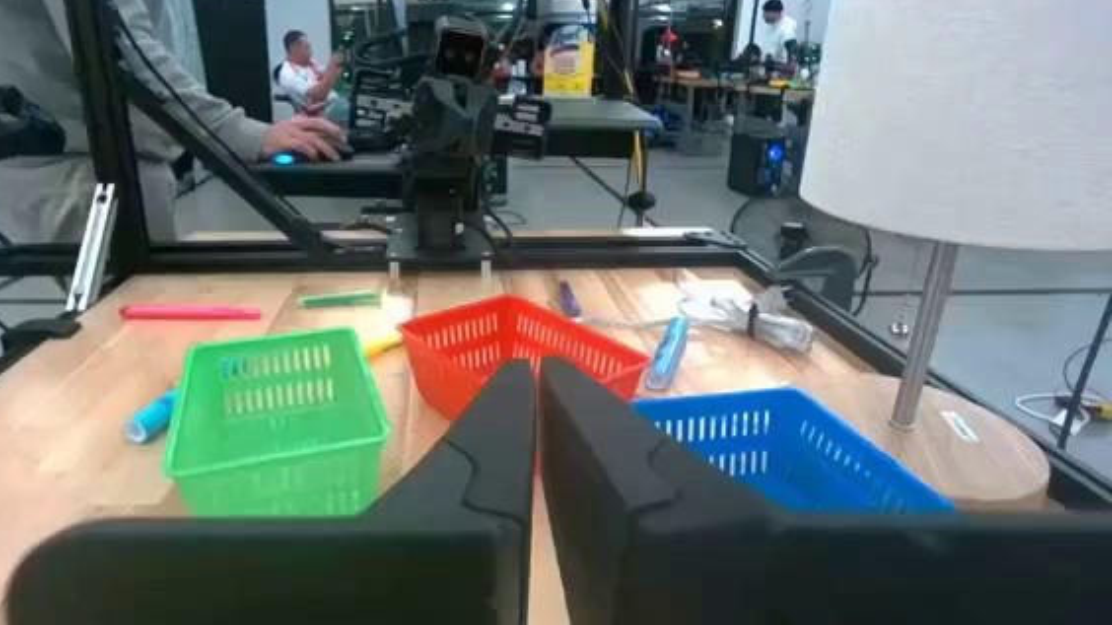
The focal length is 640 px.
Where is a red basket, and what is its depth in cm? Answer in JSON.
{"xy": [462, 340], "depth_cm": 50.4}
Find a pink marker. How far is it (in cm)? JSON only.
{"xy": [137, 310], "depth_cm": 63.1}
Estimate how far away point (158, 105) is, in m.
0.689
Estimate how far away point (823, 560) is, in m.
0.035
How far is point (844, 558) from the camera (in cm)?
3.5
